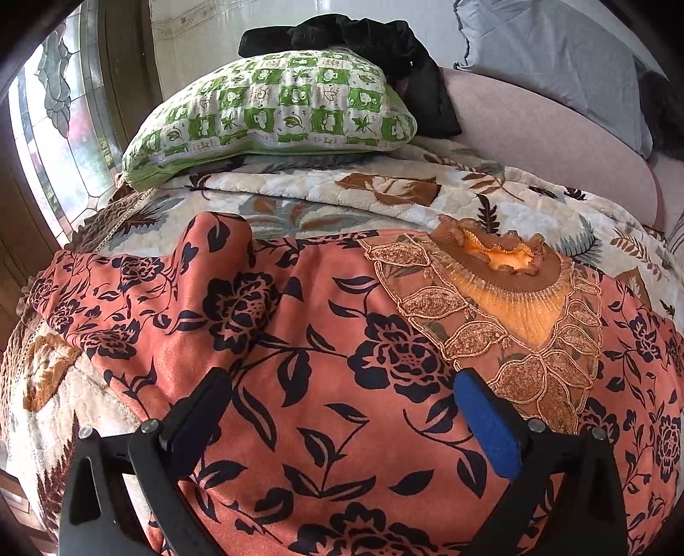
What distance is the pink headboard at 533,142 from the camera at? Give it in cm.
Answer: 33
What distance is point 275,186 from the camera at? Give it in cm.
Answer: 30
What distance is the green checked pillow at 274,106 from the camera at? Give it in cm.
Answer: 29
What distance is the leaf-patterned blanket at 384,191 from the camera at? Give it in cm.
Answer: 30
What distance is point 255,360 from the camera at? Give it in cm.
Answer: 15
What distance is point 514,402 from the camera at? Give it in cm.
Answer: 14
